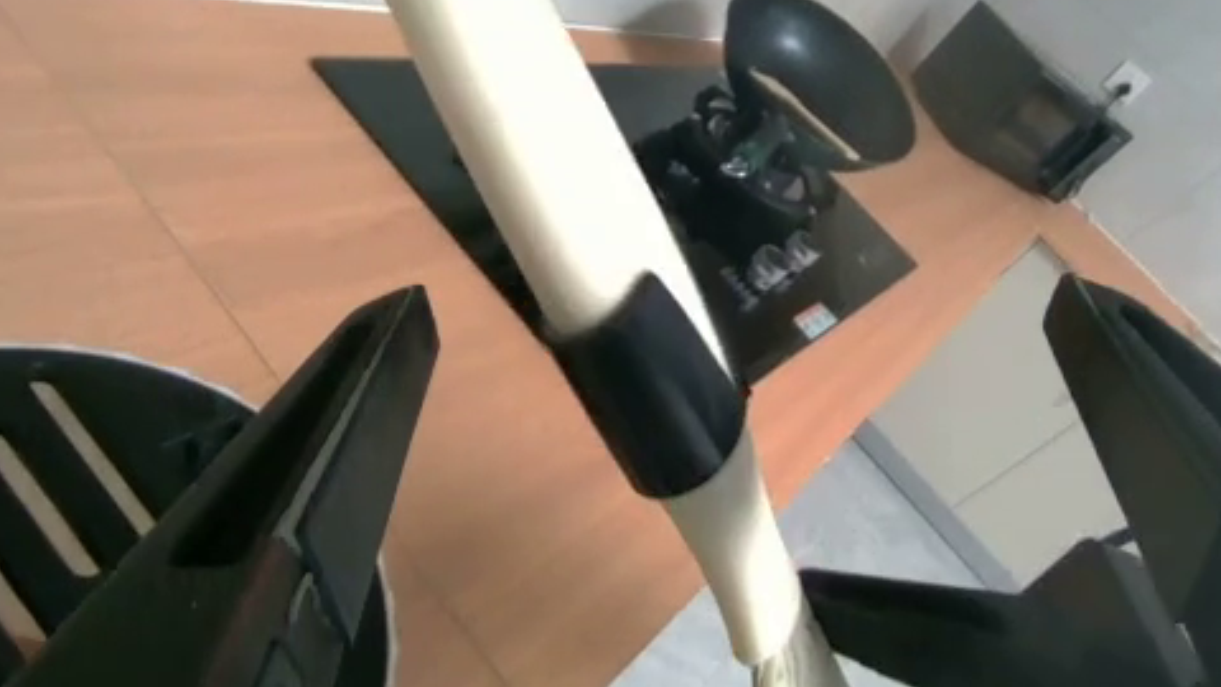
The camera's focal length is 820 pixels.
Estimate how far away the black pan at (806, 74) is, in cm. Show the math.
True span ≈ 26.6 cm
Opposite edges: (731, 2), (895, 158)
Span in pixels = √((895 - 731)² + (158 - 2)²) = 226 px
Depth = focal length × true span / span in pixels = 820 × 26.6 / 226 = 96.5 cm
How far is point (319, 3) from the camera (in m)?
0.706
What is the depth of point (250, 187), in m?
0.521
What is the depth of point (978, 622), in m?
0.182
